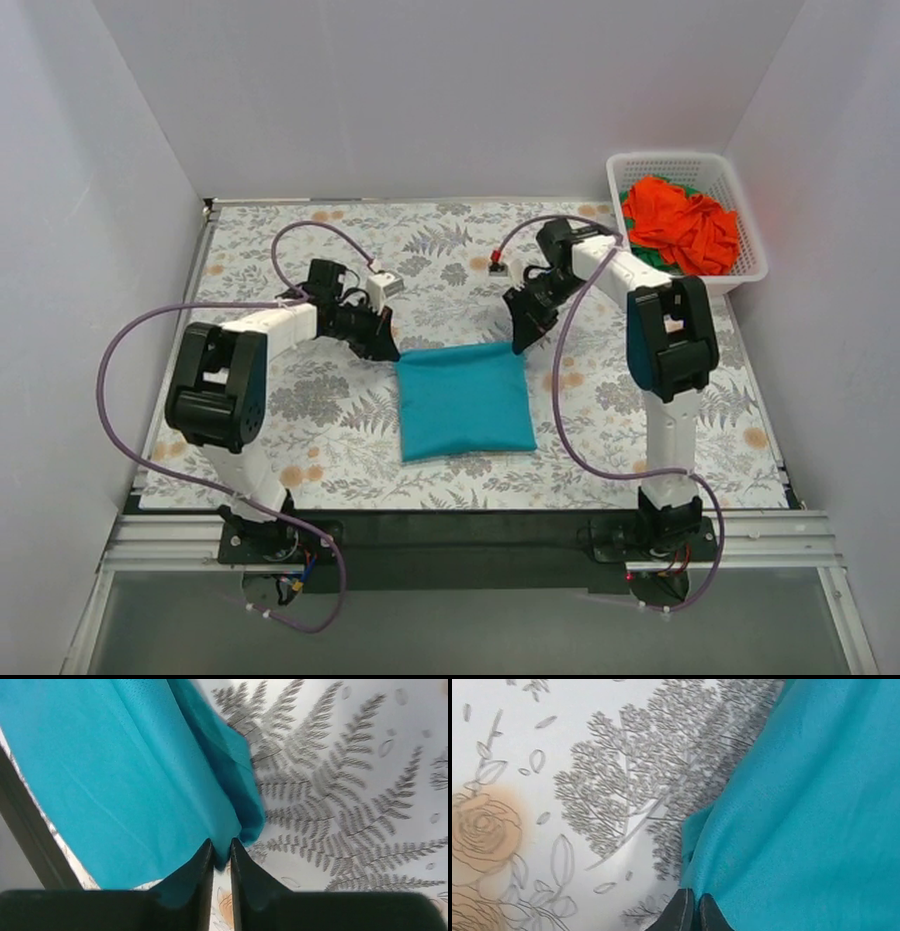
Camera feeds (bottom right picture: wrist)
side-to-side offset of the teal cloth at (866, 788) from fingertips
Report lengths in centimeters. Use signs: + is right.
+8.8
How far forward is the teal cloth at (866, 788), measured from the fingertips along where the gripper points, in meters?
0.074
